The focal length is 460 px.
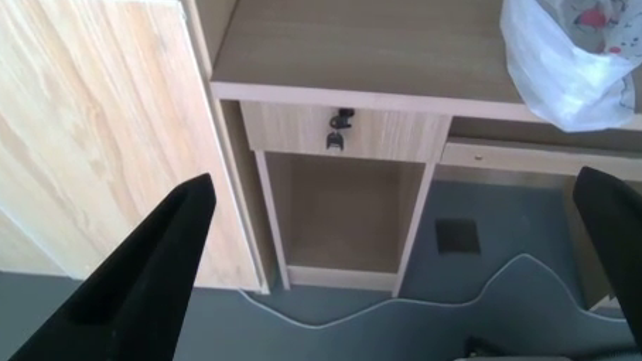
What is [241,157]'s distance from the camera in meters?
0.768

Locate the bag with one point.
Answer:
[576,29]

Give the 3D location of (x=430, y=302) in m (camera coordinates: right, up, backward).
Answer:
(0.274, -0.307, -1.125)

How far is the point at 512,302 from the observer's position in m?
1.116

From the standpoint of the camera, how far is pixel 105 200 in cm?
83.1

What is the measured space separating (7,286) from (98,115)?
0.797 meters

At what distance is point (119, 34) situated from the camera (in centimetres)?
55.9

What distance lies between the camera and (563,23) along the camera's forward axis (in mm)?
684

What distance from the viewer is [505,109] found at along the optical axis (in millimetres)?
591

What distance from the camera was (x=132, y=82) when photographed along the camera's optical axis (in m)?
0.614

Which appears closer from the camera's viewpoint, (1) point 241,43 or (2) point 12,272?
(1) point 241,43

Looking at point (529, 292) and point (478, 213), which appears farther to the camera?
point (478, 213)

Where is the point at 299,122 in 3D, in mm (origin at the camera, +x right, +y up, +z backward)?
(-31, 80, -658)

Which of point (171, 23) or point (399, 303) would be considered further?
point (399, 303)

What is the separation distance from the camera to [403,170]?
3.493 feet

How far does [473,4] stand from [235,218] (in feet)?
1.760

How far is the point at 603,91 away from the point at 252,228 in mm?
626

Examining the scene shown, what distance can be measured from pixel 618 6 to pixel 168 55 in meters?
0.630
